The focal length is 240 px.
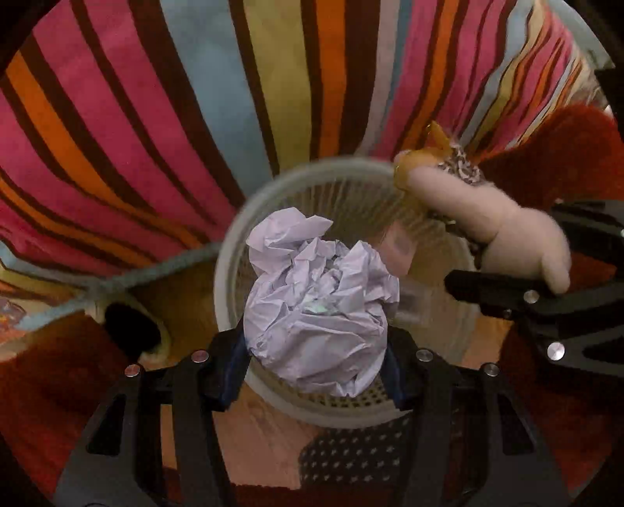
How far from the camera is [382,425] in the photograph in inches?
8.13

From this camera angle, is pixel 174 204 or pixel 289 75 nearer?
pixel 289 75

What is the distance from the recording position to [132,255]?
20.5 centimetres

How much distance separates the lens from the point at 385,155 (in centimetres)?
23.1

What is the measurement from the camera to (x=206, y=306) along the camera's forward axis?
0.41 m

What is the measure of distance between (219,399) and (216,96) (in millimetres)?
144

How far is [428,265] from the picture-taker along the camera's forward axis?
0.861 ft

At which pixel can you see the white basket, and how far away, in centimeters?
[234, 250], 19.2 centimeters

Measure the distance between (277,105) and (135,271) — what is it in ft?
0.84

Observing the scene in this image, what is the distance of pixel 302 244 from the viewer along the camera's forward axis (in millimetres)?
93

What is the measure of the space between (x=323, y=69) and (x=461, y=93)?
0.491 feet

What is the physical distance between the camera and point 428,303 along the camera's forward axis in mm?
256

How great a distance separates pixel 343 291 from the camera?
0.08 metres

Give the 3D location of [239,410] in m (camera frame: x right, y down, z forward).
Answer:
(-0.142, 0.304, 0.376)

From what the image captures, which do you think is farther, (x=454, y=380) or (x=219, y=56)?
(x=219, y=56)

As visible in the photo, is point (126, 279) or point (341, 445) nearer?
point (341, 445)

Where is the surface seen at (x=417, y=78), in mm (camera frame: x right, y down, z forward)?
(81, -135, 136)

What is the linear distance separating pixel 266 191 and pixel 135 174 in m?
0.11
